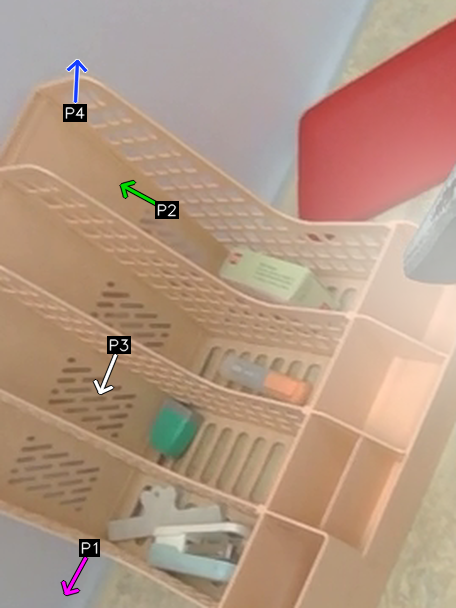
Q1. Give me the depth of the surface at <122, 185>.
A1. Maybe 69.9 cm.

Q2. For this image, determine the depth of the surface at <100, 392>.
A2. Looks like 70.3 cm.

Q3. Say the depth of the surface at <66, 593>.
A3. It's about 70.9 cm away.

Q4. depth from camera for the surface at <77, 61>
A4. 70.2 cm or so.

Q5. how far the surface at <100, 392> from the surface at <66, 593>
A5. Around 21.0 cm.

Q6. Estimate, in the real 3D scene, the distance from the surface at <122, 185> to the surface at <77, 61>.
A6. Around 10.8 cm.

